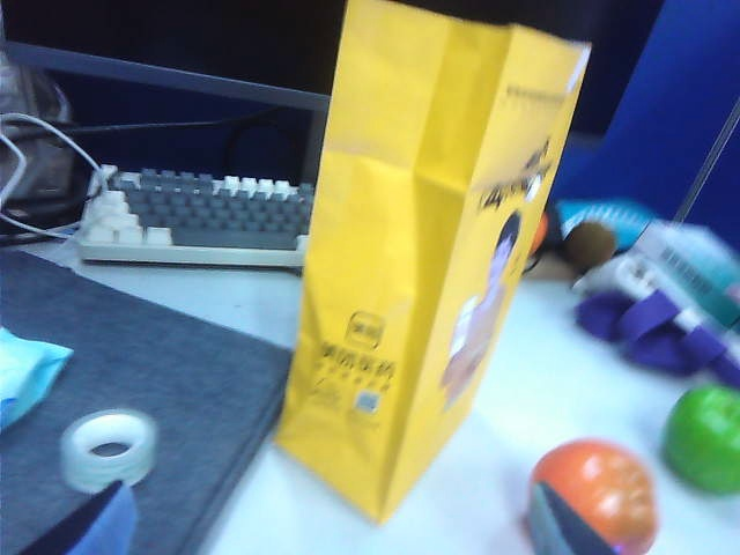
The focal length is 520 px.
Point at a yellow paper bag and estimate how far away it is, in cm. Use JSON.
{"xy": [451, 112], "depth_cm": 23.5}
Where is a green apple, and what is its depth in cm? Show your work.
Position in the image: (702, 428)
Opposite edges: (701, 387), (701, 488)
Size in the image = 488 − 387 = 101 px
Real size ≈ 7.9 cm
Depth = focal length × real size ÷ size in the image = 520 × 7.9 ÷ 101 = 40.7 cm
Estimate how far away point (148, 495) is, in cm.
28.9
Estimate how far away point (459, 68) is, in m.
0.23
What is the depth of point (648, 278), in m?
0.60
